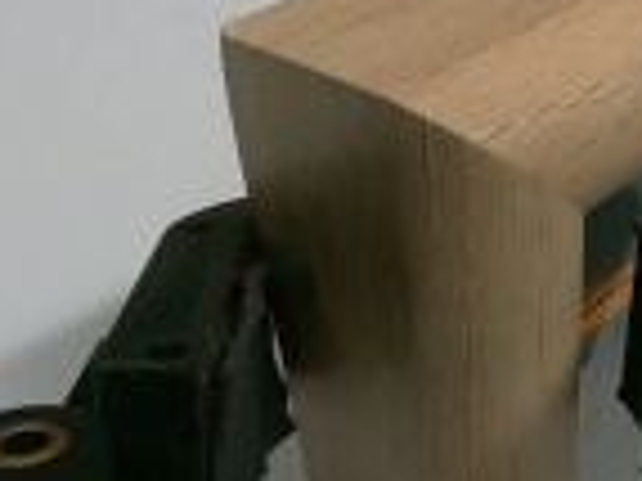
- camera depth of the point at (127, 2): 10.1 inches
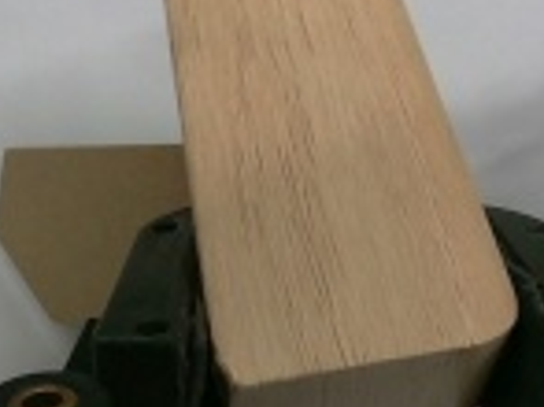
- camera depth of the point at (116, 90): 9.8 inches
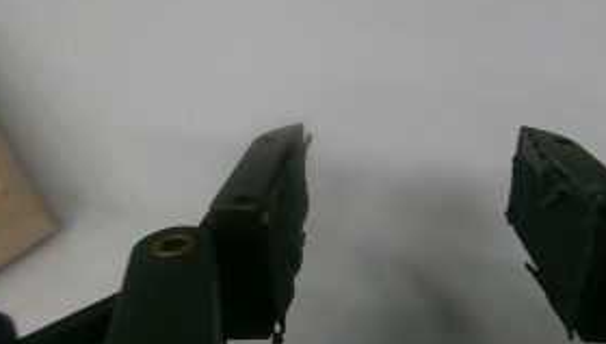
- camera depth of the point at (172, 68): 7.2 inches
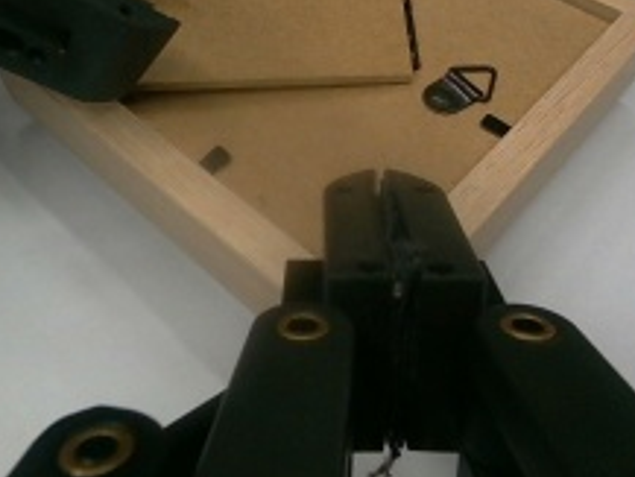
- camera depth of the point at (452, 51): 5.9 inches
